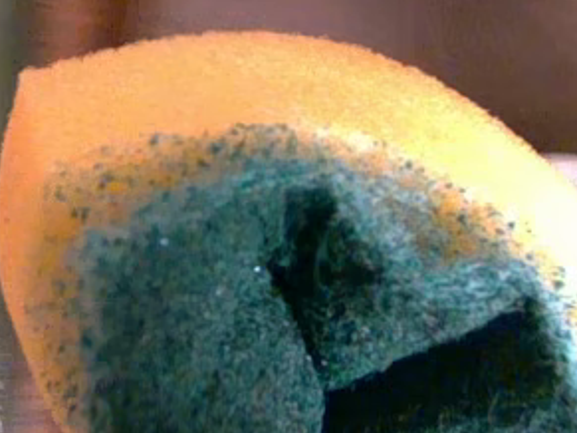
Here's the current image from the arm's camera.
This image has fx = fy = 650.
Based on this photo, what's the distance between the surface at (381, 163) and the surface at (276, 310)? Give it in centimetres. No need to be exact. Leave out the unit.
2
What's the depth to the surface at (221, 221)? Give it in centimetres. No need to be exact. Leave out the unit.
7
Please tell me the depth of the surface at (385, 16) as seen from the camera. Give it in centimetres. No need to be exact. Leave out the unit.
27
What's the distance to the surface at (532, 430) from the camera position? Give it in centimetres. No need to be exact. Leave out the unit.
8
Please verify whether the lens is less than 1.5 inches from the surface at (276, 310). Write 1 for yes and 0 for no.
0
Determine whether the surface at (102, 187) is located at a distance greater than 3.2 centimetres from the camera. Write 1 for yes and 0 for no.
1
